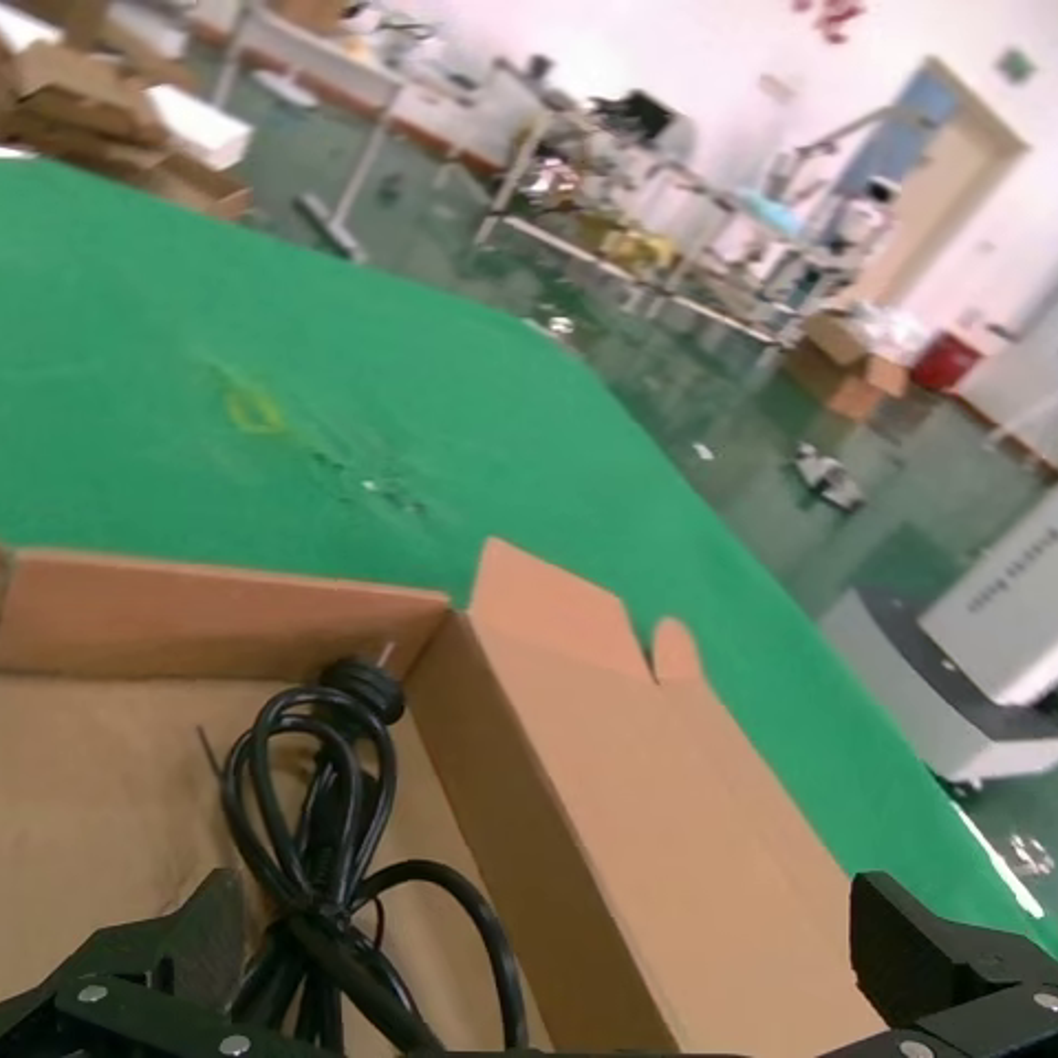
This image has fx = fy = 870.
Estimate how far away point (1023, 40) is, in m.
4.997
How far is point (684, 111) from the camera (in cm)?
471.3
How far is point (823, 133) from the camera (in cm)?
505.2
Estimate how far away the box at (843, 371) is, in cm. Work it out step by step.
Actual size ~ 57.9 cm
Edges: (802, 341), (882, 400)
Size in the image = sqrt((882 - 802)**2 + (400 - 341)**2) = 99 px
Distance = focal length * actual size / size in the image = 870 * 57.9 / 99 = 508.8 cm
